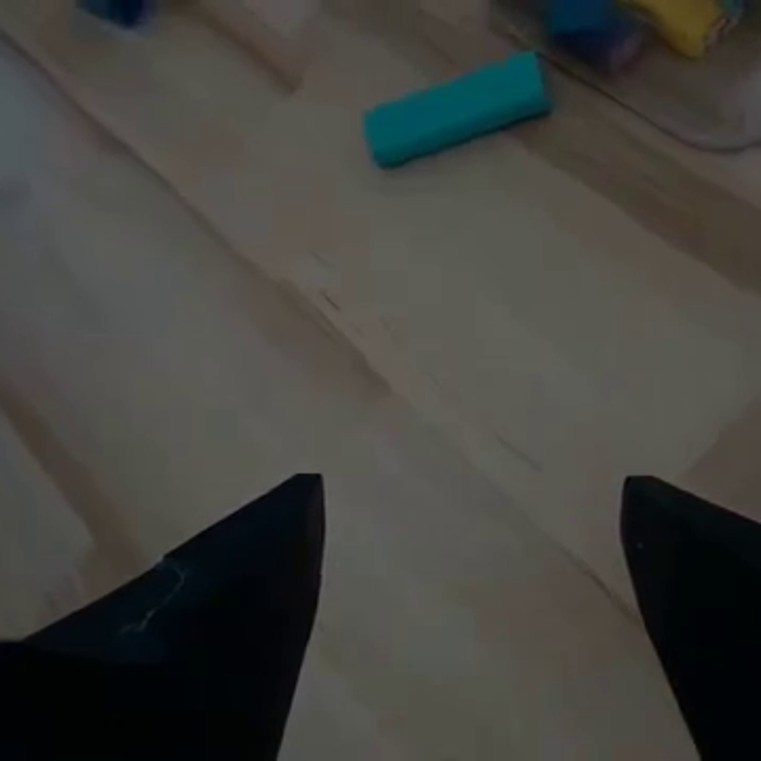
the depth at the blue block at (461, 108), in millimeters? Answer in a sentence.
The depth of the blue block at (461, 108) is 280 millimeters.

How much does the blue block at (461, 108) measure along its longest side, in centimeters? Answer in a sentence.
The overall length of the blue block at (461, 108) works out to 7.5 centimeters.

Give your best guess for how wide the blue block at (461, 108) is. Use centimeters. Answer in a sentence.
The breadth of the blue block at (461, 108) is about 2.5 centimeters.

